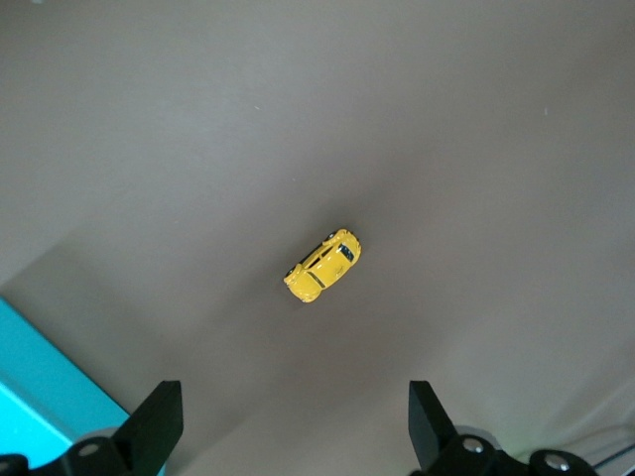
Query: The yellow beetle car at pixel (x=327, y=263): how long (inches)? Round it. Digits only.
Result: 4
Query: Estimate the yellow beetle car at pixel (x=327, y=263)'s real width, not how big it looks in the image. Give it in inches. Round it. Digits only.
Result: 2
